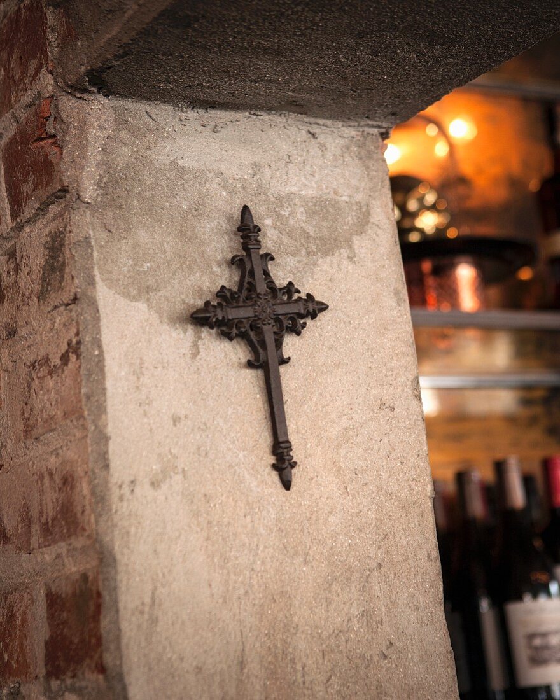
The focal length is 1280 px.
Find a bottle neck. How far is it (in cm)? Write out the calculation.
Location: (511, 485)
Edges: (506, 457), (515, 510)
Apparent span = √((515 − 506)² + (510 − 457)²) = 54 px
Real span ≈ 6.0 cm
Depth = focal length × real span ÷ apparent span = 1280 × 6.0 ÷ 54 = 142.2 cm
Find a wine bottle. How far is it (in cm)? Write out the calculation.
Location: (446, 580)
Edges: (435, 480), (464, 695)
Apparent span = √((464 − 435)² + (695 − 480)²) = 217 px
Real span ≈ 24.6 cm
Depth = focal length × real span ÷ apparent span = 1280 × 24.6 ÷ 217 = 145.1 cm
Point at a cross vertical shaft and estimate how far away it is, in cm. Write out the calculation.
Location: (263, 328)
Edges: (244, 205), (289, 487)
Apparent span = √((289 − 244)² + (487 − 205)²) = 286 px
Real span ≈ 19.9 cm
Depth = focal length × real span ÷ apparent span = 1280 × 19.9 ÷ 286 = 89.1 cm
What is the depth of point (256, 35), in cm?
86.0
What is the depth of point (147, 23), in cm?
84.0
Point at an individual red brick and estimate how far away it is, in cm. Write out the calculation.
Location: (53, 389)
Edges: (34, 436), (76, 331)
Apparent span = √((76 − 34)² + (436 − 331)²) = 113 px
Real span ≈ 7.8 cm
Depth = focal length × real span ÷ apparent span = 1280 × 7.8 ÷ 113 = 88.4 cm
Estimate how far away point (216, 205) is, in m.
0.91
